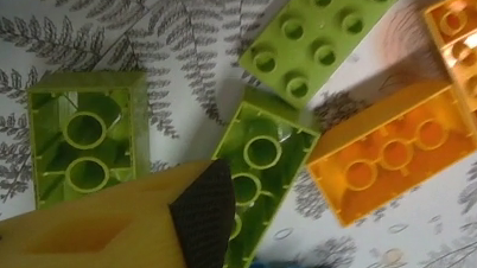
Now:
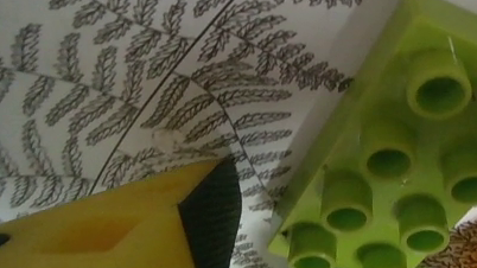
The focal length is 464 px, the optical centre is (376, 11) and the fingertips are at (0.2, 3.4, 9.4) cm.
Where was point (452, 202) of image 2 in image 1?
[344, 35]
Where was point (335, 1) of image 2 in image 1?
out of view
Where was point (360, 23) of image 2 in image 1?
out of view
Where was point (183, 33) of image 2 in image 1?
out of view
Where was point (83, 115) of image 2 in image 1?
out of view
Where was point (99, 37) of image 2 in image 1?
out of view
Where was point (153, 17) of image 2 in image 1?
out of view
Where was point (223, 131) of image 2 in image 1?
out of view
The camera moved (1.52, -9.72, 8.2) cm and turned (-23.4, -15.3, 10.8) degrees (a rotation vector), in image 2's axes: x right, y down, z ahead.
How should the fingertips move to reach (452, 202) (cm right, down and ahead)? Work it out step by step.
In image 1: (344, 35)
Lens distortion: small
With the camera's turn undone = (344, 35) rotated by (23.4, 15.3, -10.8) degrees = (459, -170)
Shift in y = -170 - 202 = -372 px
Pixels from centre = -170 - 11 = -181 px
Depth = (focal length × move down - pixels from centre × move ahead) / shift = (464 × (-9.72) - (-181) × 8.2) / (-372) = (-4510.08 - (-1484.2)) / (-372) = -3025.88 / (-372) = 8.1 cm
Right of the camera = (x - centre x) × depth / focal length = (452 - 376) × 8.1 / 464 = 1.3 cm
Down from the camera = (y - centre y) × depth / focal length = (202 - 11) × 8.1 / 464 = 3.3 cm
Offset = (right, down, depth) - fingertips = (1.3, 3.3, 8.1) - (0.2, 3.4, 9.4) = (1.1, -0.1, -1.3) cm
Between the fingers? yes
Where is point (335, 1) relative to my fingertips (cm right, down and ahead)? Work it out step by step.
In image 1: out of view, so can't triangulate
Depth by eye ≈ 7.5 cm
Right of the camera = (x - centre x) × depth / focal length = (335 - 376) × 7.5 / 464 = -0.7 cm
Down from the camera = (y - centre y) × depth / focal length = (1 - 11) × 7.5 / 464 = -0.2 cm
Offset = (right, down, depth) - fingertips = (-0.7, -0.2, 7.5) - (0.2, 3.4, 9.4) = (-0.9, -3.6, -1.9) cm
Between the fingers? no
